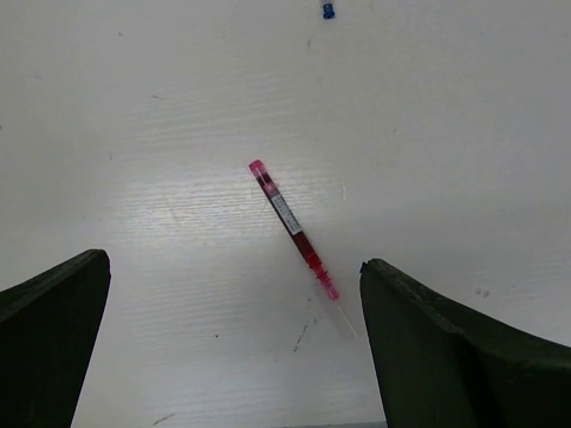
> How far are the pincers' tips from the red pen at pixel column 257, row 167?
Roughly 0.185 m.
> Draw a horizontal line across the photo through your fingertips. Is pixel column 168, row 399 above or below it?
Below.
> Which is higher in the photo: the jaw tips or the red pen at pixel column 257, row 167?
The red pen at pixel column 257, row 167.
